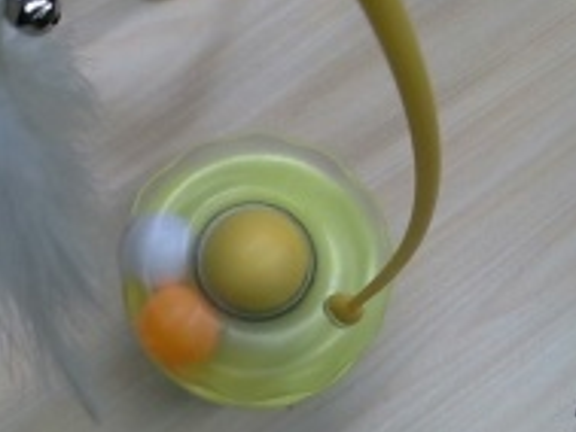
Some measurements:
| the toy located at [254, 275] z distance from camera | 194 millimetres |
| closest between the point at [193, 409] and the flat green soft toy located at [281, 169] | not in frame |
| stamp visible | NO |
